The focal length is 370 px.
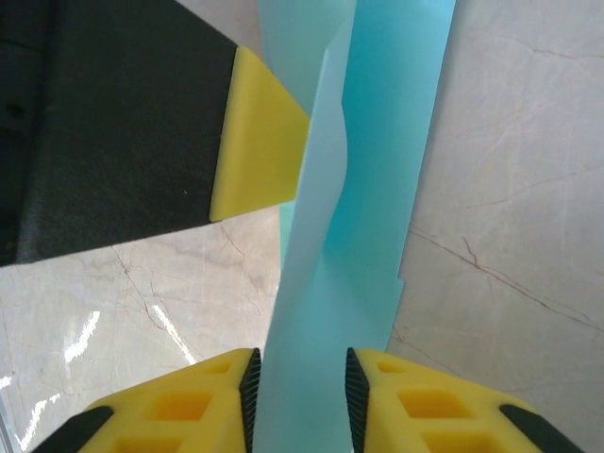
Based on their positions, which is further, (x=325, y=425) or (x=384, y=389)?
(x=325, y=425)

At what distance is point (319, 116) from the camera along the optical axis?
9.2 centimetres

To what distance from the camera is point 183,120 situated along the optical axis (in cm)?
6.9

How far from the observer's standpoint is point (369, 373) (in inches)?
2.95

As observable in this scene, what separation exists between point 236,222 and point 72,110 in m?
0.081

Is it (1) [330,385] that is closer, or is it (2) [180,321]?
(1) [330,385]

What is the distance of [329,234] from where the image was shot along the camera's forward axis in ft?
0.362

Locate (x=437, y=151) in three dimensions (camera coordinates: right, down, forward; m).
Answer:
(0.038, -0.021, 0.101)

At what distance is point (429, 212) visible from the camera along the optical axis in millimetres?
102

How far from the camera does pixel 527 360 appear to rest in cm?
8.8

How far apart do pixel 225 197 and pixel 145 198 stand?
0.048 feet

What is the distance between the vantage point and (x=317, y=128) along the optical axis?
0.303 feet

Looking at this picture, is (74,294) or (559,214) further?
(74,294)

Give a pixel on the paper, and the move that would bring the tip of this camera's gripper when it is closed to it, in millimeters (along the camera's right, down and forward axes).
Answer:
[373,160], offset (20, -54, 14)

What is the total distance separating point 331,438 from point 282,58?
0.403 ft

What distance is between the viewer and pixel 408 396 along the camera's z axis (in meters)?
0.070

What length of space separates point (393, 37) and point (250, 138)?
0.058 metres

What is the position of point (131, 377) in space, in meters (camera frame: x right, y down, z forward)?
(-0.076, 0.068, 0.169)
